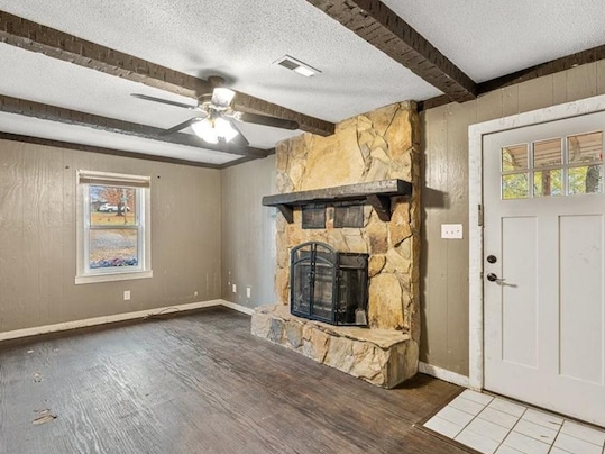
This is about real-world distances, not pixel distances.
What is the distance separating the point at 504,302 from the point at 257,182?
3.52m

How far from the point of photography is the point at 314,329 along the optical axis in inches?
130

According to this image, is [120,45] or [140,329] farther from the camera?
[140,329]

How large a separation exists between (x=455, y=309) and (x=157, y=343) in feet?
10.2

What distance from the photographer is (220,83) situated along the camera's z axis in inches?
102

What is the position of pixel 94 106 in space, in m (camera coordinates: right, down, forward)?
(-1.98, -1.15, 3.10)

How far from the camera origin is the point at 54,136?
4.02m

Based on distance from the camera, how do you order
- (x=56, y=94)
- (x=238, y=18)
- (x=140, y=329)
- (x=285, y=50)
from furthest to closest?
1. (x=140, y=329)
2. (x=56, y=94)
3. (x=285, y=50)
4. (x=238, y=18)

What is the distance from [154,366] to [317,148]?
2835mm

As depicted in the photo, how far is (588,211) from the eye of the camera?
2319 millimetres

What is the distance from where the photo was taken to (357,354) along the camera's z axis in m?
2.93

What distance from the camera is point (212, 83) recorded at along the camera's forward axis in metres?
2.58

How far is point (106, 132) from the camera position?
12.6 ft

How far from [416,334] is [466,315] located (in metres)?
0.46

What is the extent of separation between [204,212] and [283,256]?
2.04 metres

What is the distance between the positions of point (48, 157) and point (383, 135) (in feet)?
13.5

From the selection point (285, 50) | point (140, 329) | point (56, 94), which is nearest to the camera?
point (285, 50)

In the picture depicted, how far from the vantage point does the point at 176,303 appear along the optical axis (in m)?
5.26

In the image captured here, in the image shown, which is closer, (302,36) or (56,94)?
(302,36)

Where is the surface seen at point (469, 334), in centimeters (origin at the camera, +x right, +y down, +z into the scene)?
(137, 88, 283)

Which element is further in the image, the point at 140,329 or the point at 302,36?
the point at 140,329

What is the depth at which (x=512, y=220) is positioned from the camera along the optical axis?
8.67 feet

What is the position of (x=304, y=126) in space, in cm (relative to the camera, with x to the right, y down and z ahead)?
(2, -104, 346)
